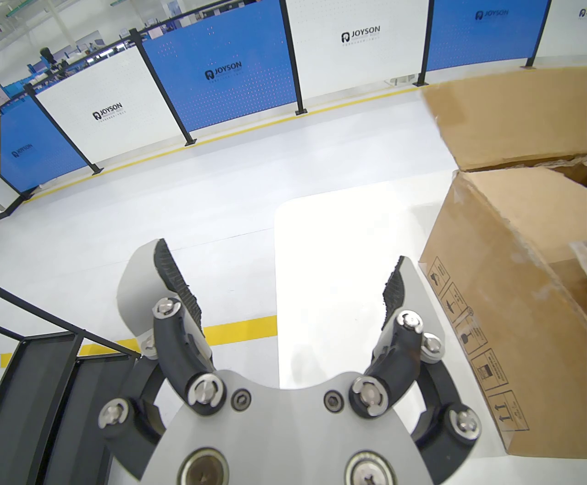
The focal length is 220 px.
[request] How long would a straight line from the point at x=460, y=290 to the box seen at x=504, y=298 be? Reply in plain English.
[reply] The box seen at x=504, y=298 lies at a distance from the point at x=460, y=290 of about 64 millimetres.
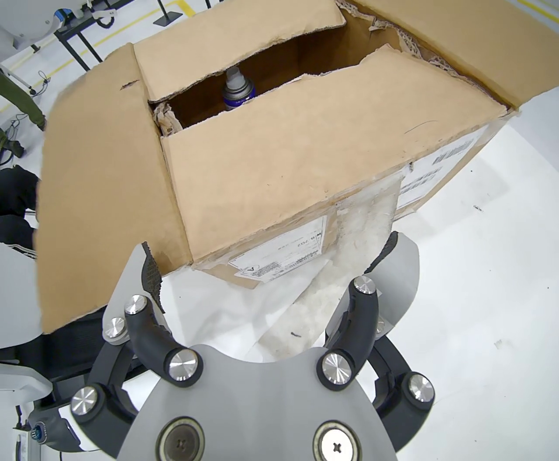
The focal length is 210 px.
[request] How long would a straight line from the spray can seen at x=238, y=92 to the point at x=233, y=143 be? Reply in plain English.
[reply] The point at x=233, y=143 lies at a distance from the spray can seen at x=238, y=92 of about 139 millimetres.
